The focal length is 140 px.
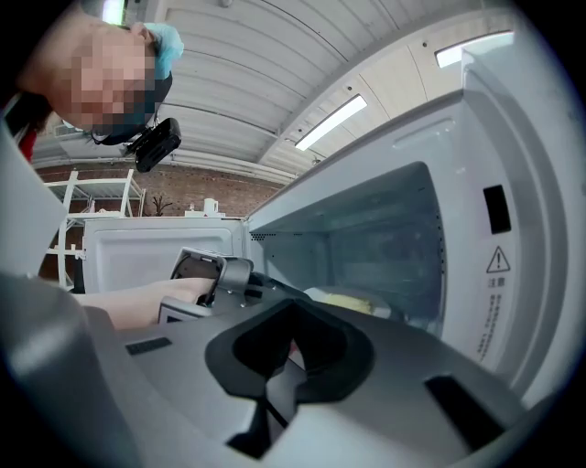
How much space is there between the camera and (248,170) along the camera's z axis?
2260 millimetres

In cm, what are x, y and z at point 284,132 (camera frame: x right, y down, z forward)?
(-11.7, -135.2, 166.1)

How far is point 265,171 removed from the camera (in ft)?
7.683

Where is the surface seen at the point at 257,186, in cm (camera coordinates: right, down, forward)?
(-68.3, -86.5, 257.6)

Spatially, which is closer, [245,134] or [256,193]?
[245,134]

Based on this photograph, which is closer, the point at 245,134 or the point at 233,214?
the point at 245,134

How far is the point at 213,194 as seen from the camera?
6.795ft

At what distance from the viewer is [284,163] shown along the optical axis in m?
2.606

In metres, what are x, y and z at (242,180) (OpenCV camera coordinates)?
(-0.941, -0.944, 2.396)

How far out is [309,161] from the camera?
2.601 meters

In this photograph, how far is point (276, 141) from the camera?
1.808 meters

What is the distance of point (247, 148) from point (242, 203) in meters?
0.976

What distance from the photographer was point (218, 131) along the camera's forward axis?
1653 mm

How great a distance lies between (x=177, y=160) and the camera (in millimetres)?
1572

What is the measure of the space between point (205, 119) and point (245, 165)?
3.087ft

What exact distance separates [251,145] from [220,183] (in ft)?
2.740

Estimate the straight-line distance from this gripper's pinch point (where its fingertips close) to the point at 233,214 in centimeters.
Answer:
238.6

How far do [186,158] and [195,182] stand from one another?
40.6 cm

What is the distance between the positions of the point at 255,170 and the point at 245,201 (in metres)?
0.587

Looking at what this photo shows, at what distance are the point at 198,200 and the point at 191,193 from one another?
159 millimetres

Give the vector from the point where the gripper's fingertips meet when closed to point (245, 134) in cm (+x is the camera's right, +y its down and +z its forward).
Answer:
(-72.2, -155.4, 172.3)

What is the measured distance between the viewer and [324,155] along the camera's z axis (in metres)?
2.436
